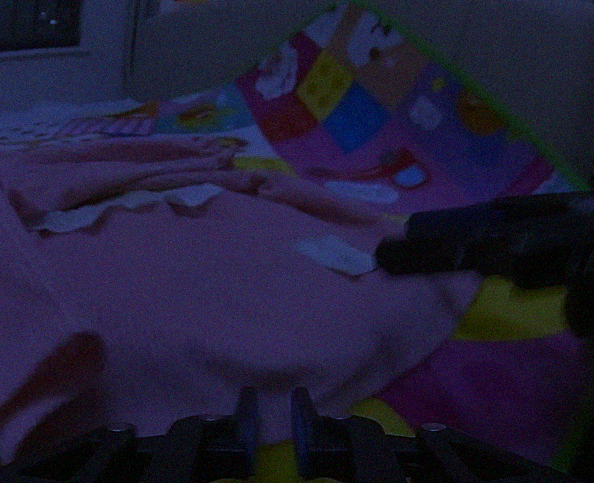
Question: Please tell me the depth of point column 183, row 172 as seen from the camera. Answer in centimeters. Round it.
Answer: The camera is 35 cm from point column 183, row 172.

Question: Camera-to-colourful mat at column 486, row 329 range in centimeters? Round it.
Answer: That's 27 cm.

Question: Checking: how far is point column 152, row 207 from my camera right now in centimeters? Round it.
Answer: Somewhere near 29 cm.

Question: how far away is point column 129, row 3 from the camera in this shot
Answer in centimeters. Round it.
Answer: It's roughly 189 cm from the lens.

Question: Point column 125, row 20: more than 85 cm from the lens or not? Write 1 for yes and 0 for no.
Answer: 1

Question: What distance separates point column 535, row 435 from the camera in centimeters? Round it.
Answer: Approximately 19 cm.

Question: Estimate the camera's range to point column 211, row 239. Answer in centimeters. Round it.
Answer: I'd estimate 26 cm.

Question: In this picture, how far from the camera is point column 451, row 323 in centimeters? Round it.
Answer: I'd estimate 26 cm.

